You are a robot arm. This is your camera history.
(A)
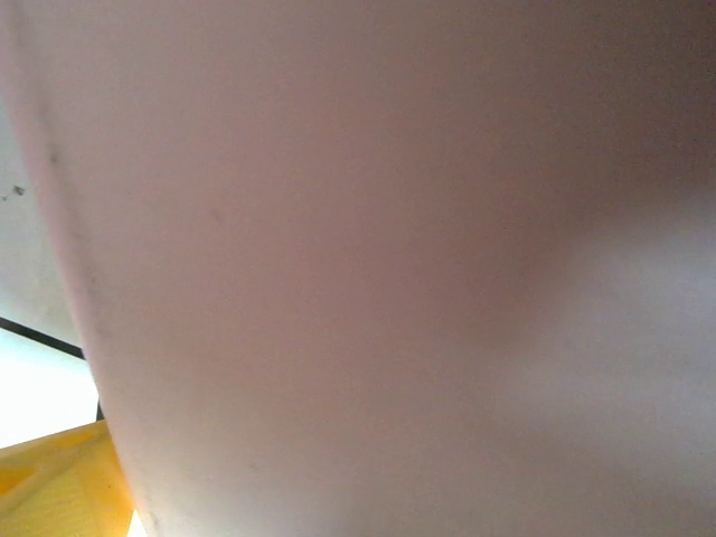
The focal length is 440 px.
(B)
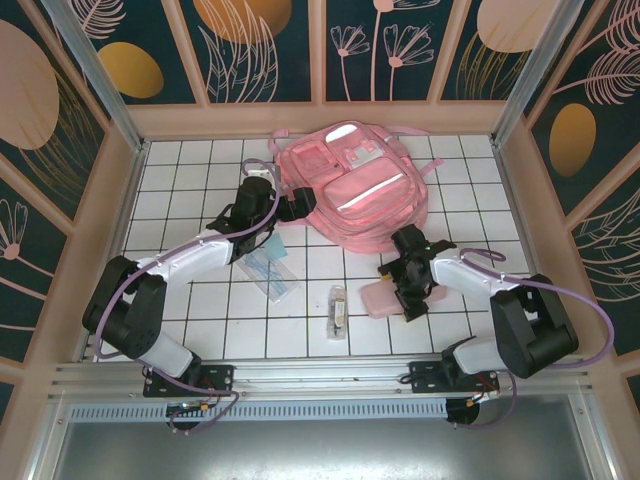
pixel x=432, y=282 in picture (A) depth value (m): 0.06
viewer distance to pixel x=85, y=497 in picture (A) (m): 0.07
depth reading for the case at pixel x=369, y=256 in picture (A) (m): 0.06
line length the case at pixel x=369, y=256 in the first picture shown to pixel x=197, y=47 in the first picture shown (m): 0.03
